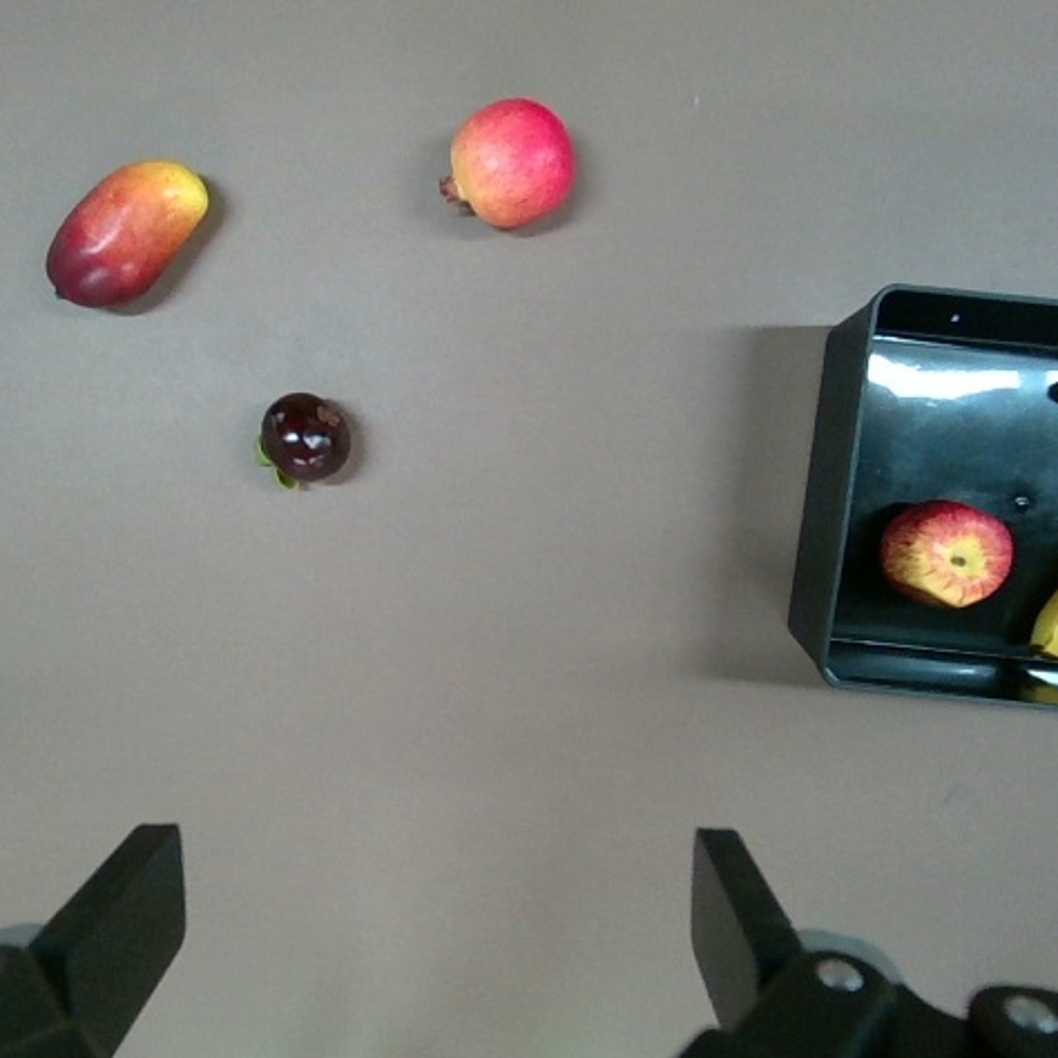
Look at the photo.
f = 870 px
How broad is the small dark round fruit at (302, 429)?

around 0.059m

Quick check: width of the pinkish-red round fruit at (512, 155)?

around 0.078m

depth from camera for the pinkish-red round fruit at (512, 155)

around 0.527m

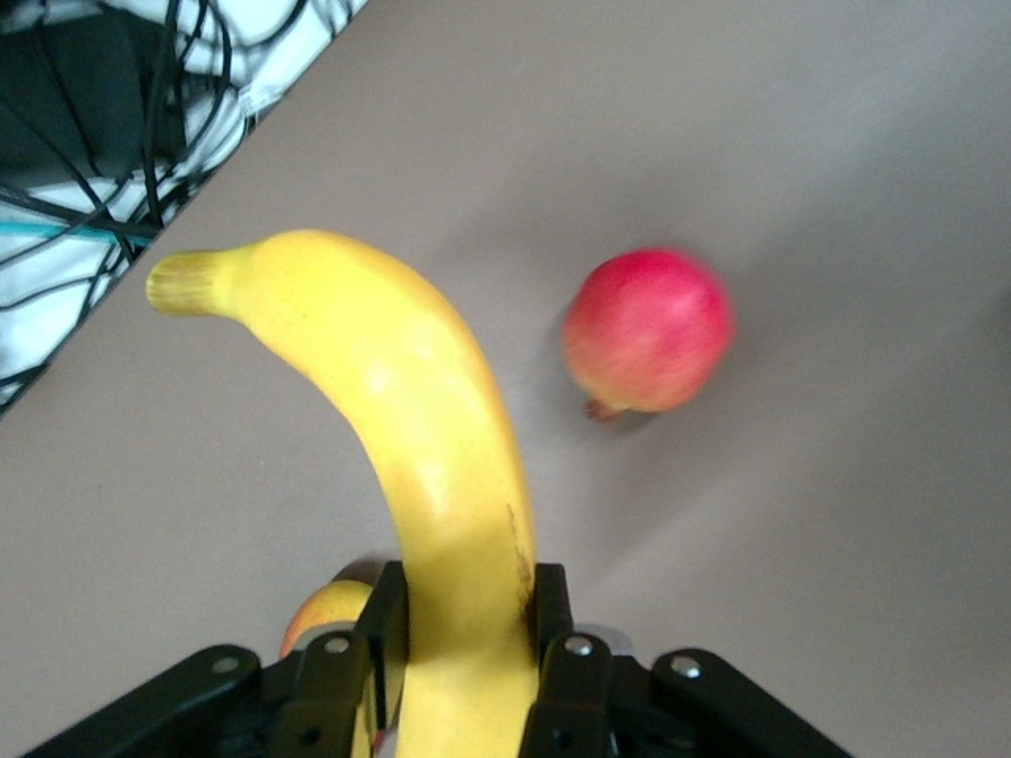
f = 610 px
depth from camera for the banana at (349, 315)

around 0.134m

